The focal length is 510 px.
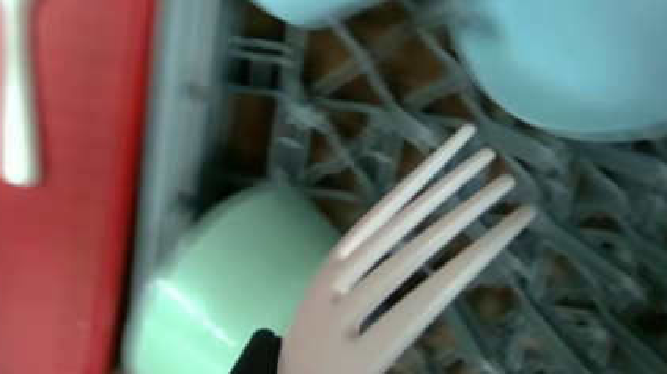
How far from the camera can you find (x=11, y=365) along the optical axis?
1.099ft

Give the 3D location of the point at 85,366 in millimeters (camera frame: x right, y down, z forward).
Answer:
(-167, 122, 337)

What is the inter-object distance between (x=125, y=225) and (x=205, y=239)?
131mm

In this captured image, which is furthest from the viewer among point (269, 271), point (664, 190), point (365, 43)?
point (664, 190)

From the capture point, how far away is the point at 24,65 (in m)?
0.282

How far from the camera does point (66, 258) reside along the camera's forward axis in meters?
0.315

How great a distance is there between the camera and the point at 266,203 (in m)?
0.219

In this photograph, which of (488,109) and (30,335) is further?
(30,335)

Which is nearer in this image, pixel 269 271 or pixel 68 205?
pixel 269 271

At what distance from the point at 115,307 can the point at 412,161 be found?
0.207 metres

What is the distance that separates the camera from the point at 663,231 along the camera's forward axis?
0.318m

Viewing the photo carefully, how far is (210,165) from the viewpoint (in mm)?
281

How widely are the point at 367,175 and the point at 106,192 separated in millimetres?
159

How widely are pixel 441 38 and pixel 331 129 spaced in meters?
0.078

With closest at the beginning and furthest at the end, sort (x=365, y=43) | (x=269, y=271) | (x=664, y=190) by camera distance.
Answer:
(x=269, y=271) → (x=365, y=43) → (x=664, y=190)

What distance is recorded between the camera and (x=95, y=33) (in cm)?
27.9

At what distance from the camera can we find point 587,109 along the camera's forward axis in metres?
0.189

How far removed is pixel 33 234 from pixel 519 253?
30.2cm

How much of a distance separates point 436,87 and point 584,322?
179 mm

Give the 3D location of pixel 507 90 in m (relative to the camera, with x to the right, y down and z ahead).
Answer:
(0.072, -0.041, 0.217)

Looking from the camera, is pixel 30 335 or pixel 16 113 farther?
pixel 30 335

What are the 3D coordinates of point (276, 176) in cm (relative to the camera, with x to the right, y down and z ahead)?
(-3.4, -0.6, 29.8)

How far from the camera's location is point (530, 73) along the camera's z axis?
0.211 meters
